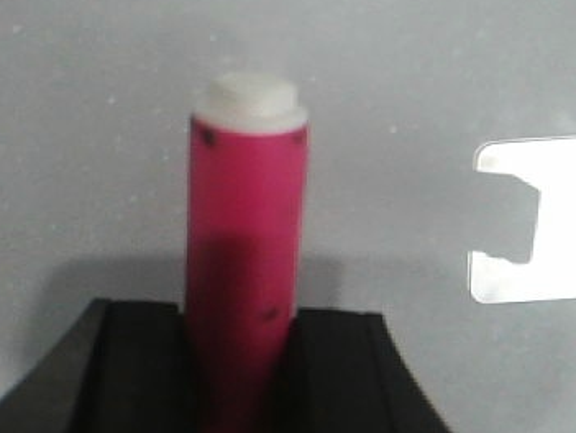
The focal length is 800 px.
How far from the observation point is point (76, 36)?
104 mm

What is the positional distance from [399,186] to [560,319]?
33mm

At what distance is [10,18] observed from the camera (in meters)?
0.102

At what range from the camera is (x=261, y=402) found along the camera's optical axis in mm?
110

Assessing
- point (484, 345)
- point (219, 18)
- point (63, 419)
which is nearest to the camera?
point (63, 419)

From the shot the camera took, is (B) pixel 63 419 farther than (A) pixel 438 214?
No

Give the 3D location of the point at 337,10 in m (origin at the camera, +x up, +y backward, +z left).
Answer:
(0.027, -0.105, -0.006)

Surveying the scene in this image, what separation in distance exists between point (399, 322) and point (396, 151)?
2.7 centimetres

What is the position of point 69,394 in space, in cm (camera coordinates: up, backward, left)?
(-2.0, -8.8, 2.4)

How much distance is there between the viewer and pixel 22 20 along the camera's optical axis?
0.102m

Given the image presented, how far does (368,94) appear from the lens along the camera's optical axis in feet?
0.360

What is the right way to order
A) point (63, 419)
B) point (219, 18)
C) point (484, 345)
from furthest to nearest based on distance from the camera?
point (484, 345) → point (219, 18) → point (63, 419)

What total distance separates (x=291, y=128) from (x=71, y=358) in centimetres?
3.8

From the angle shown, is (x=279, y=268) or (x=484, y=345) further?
(x=484, y=345)

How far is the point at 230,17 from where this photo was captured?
104 millimetres

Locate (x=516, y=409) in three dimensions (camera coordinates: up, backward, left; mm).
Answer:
(-30, -130, -35)

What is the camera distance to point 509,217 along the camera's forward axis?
0.118 meters

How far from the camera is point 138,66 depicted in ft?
0.347

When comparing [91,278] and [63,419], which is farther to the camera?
[91,278]

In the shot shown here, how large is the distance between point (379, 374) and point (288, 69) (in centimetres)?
4.1

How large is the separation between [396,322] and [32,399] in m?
0.057

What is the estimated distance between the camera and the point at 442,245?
0.390 ft
